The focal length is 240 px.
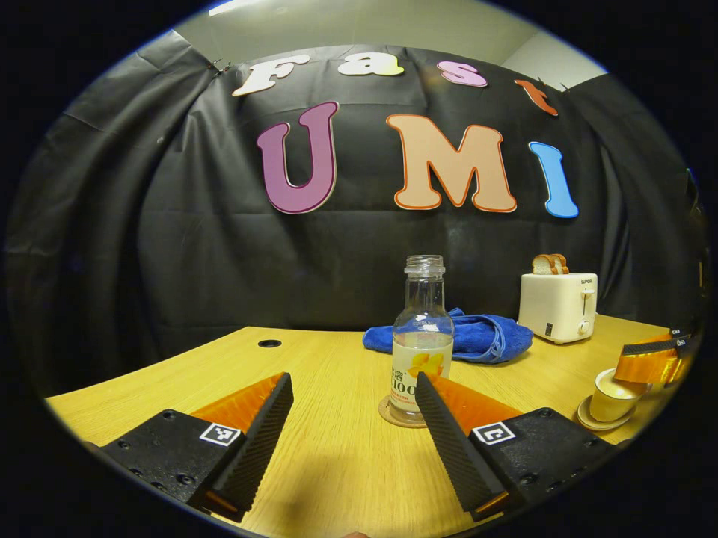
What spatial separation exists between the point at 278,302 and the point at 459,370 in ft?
1.522

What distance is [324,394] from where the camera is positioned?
0.262 meters

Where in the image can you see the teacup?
[612,394]

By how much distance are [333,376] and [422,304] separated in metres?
0.209

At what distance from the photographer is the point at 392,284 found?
567 millimetres

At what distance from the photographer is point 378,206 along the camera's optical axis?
552mm

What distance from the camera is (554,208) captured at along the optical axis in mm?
501

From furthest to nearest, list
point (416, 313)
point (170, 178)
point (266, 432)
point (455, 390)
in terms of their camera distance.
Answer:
point (170, 178)
point (416, 313)
point (455, 390)
point (266, 432)

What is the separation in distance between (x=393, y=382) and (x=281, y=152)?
0.640 meters

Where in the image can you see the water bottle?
(422,347)

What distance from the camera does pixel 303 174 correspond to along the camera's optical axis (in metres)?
0.549

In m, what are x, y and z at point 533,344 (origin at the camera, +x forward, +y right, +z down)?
(0.372, 0.360, 0.173)

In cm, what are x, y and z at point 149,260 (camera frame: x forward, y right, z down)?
(49.8, -60.9, -3.4)

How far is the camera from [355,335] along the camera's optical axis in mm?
550

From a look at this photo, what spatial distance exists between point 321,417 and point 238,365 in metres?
0.209

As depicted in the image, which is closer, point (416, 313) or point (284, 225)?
point (416, 313)

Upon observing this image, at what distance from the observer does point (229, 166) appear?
0.552m

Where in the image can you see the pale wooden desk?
(340, 462)

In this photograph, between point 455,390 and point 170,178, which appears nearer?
point 455,390

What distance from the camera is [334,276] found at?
1.893 ft
